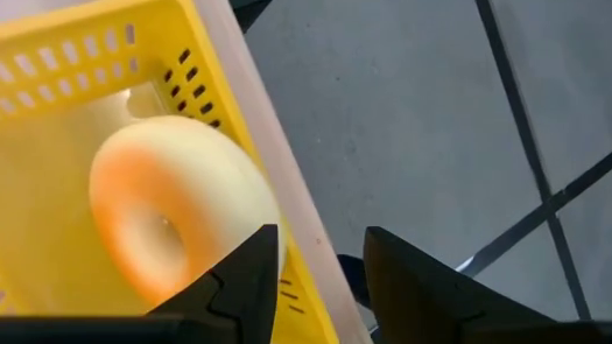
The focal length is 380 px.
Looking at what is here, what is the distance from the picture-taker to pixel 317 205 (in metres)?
1.130

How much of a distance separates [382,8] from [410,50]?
167 mm

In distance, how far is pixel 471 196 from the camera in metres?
1.384

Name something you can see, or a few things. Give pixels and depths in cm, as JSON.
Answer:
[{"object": "yellow basket", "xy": [54, 35], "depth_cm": 11.3}, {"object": "orange-glazed donut", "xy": [164, 216], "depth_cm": 12.9}]

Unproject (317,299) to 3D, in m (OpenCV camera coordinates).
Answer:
(0.004, 0.048, 0.141)

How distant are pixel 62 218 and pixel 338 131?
1039 millimetres

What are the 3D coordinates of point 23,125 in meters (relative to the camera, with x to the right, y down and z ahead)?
(-0.118, -0.019, 0.150)

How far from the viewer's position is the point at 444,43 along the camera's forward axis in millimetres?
1357

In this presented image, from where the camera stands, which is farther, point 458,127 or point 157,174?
point 458,127

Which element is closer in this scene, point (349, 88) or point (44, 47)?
point (44, 47)

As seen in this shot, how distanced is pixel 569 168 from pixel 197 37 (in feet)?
6.216

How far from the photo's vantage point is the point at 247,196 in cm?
12.2

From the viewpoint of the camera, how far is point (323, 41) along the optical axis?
1149 millimetres

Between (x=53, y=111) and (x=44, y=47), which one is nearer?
(x=44, y=47)

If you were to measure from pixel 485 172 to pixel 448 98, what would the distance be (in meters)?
0.311

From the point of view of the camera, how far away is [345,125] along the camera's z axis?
1.175m

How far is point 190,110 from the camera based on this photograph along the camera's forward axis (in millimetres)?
158

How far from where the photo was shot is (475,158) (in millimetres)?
1399
